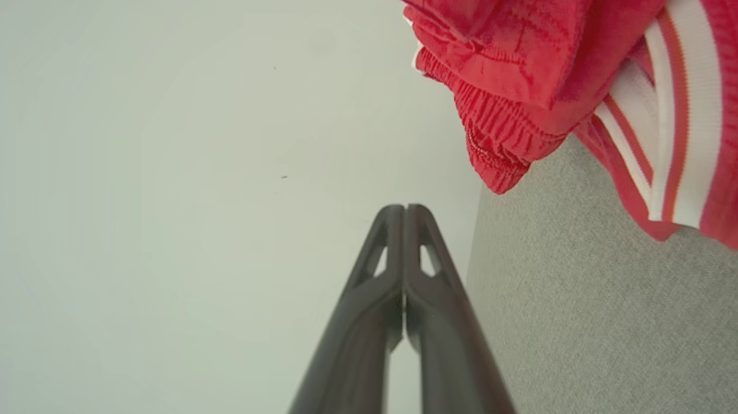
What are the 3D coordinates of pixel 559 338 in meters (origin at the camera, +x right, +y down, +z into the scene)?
(0.108, 0.075, 0.253)

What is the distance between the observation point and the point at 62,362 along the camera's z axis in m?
0.798

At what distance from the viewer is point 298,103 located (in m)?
0.583

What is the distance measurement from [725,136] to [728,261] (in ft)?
0.168

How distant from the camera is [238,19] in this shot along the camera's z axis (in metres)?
0.527

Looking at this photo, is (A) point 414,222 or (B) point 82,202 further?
(B) point 82,202

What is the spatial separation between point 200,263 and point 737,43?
27.80 inches

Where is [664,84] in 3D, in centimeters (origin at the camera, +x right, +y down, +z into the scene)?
(8.2, -3.4, 11.4)

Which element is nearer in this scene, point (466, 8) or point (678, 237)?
point (466, 8)

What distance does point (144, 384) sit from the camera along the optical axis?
830 millimetres

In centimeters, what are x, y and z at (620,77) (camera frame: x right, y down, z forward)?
(8.6, -4.4, 14.4)

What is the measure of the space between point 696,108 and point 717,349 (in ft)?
0.280

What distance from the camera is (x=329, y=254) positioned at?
710 millimetres

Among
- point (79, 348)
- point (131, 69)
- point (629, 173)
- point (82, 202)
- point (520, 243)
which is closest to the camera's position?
point (629, 173)

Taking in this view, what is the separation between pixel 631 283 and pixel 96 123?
622 mm

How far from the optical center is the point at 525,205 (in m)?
0.301

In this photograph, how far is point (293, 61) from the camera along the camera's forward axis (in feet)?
1.817

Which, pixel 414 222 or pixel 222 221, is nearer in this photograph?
pixel 414 222

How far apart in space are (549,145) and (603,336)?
0.337 feet

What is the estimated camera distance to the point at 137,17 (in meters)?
0.524

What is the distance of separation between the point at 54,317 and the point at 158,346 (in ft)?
0.514

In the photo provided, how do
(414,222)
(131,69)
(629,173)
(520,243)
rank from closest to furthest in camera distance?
(414,222) → (629,173) → (520,243) → (131,69)

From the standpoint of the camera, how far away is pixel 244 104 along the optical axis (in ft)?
1.908
